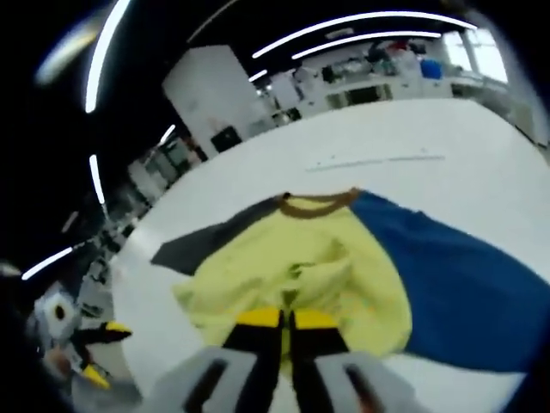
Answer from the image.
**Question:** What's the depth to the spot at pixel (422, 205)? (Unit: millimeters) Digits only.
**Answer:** 183

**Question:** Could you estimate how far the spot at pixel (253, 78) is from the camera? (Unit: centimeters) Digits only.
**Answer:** 371.8

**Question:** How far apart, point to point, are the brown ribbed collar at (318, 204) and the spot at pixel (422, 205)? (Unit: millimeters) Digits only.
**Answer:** 155

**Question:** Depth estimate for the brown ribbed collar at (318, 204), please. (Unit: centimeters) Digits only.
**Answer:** 27.1

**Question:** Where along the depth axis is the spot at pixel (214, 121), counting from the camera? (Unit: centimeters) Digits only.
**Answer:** 231.2

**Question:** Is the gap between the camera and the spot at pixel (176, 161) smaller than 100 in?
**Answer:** no

